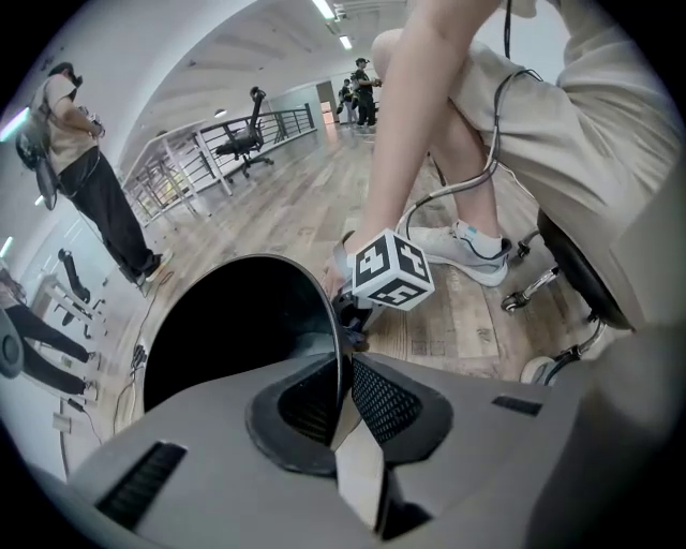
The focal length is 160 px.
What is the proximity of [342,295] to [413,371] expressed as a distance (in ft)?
0.509

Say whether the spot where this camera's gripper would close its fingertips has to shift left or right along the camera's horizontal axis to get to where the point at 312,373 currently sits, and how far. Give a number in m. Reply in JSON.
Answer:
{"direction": "left", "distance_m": 0.026}

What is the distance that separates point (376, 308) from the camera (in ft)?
0.856

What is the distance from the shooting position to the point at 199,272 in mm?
628

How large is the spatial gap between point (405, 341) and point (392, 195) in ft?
0.904

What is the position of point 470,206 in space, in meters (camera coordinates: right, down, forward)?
(0.277, -0.151, 0.290)

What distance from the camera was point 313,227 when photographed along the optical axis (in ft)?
2.074

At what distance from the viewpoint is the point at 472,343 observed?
0.892 ft

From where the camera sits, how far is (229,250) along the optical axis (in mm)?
680

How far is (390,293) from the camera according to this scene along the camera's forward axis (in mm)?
178

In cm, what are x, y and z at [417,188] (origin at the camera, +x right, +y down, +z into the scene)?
(35.8, -42.3, 69.9)

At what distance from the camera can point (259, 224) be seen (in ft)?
2.505

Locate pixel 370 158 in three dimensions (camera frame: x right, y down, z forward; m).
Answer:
(0.210, -0.943, 1.139)

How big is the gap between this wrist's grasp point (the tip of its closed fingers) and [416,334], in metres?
0.260

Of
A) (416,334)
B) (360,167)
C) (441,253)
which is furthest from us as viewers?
(360,167)

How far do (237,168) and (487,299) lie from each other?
3.445 metres

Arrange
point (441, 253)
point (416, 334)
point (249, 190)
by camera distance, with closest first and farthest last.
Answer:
point (416, 334) → point (441, 253) → point (249, 190)

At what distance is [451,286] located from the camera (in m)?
0.360

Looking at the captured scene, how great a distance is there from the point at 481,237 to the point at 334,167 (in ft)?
3.824

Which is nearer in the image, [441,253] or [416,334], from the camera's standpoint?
[416,334]

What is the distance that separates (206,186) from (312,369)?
11.947ft

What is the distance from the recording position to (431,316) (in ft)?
1.078

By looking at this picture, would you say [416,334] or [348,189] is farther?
[348,189]

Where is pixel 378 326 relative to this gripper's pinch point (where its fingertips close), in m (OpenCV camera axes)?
(0.068, 0.061, 0.232)

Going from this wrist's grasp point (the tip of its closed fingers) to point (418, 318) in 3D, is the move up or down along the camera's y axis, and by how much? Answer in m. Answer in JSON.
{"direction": "down", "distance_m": 0.045}

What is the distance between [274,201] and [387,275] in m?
1.011

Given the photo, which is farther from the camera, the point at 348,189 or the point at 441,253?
the point at 348,189
